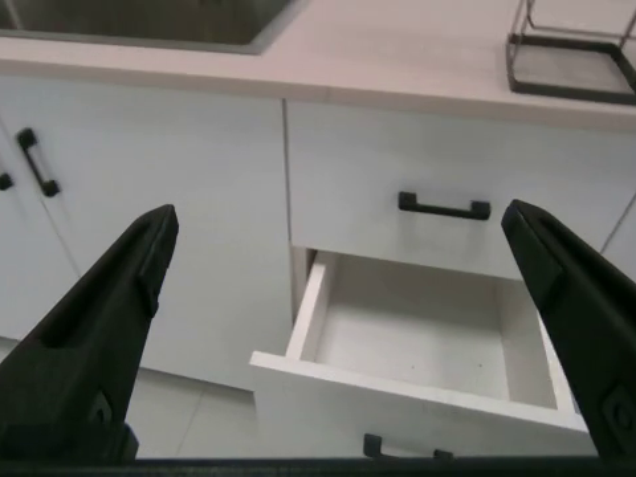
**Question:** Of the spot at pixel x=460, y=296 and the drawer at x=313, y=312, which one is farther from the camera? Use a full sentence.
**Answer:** Of the drawer at x=313, y=312 and the spot at pixel x=460, y=296, the camera is farther from the spot at pixel x=460, y=296.

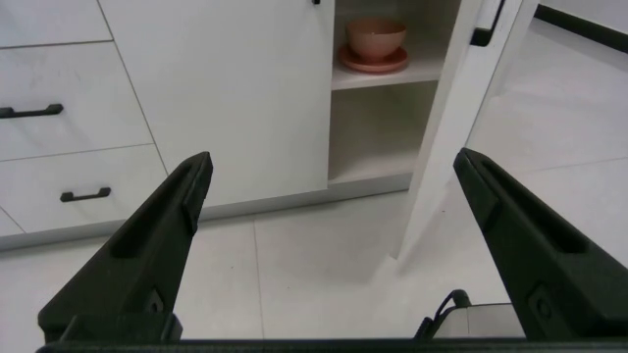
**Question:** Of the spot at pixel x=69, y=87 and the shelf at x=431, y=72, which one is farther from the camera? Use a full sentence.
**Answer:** Of the shelf at x=431, y=72 and the spot at pixel x=69, y=87, the camera is farther from the shelf at x=431, y=72.

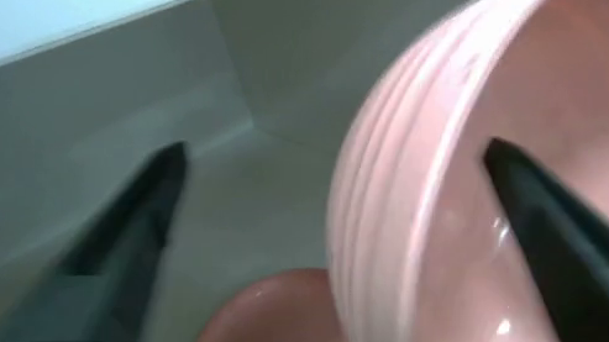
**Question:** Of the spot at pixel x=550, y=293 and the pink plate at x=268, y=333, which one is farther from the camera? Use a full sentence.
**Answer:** Of the pink plate at x=268, y=333 and the spot at pixel x=550, y=293, the camera is farther from the pink plate at x=268, y=333.

